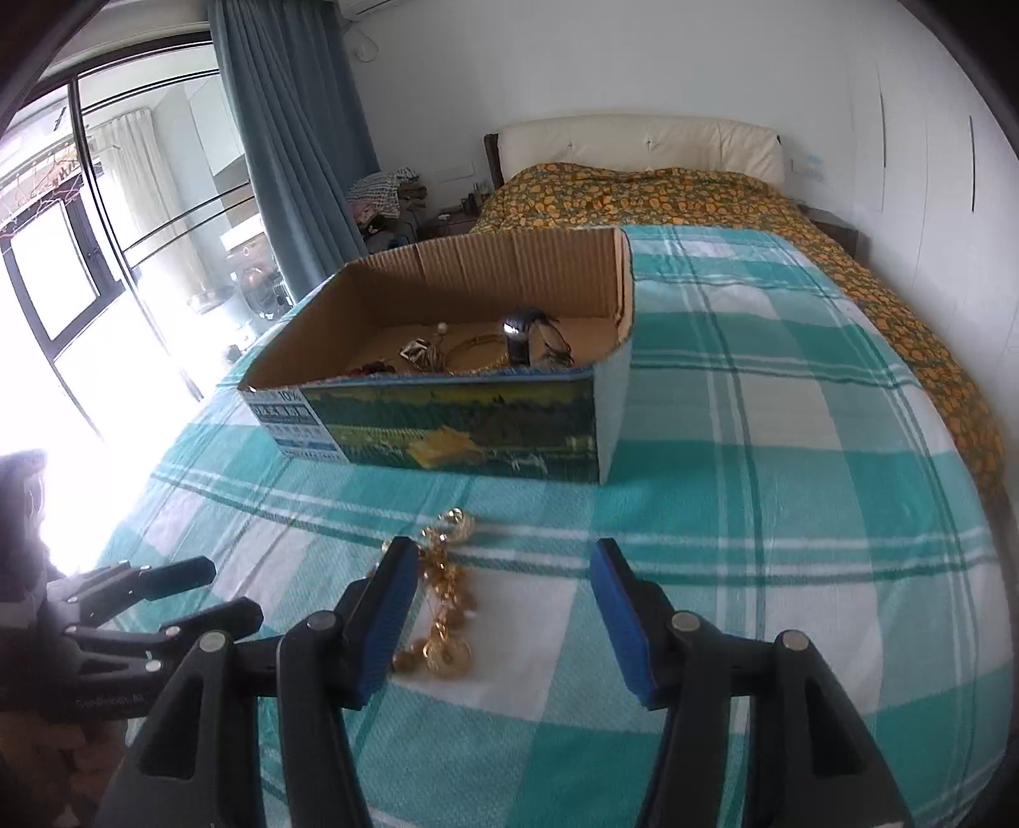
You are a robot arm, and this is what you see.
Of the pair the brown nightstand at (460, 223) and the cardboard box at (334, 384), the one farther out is the brown nightstand.
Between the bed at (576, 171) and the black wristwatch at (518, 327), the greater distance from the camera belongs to the bed.
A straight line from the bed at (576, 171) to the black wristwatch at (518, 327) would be 1985 mm long.
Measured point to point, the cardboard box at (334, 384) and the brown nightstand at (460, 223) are 2328 mm apart.
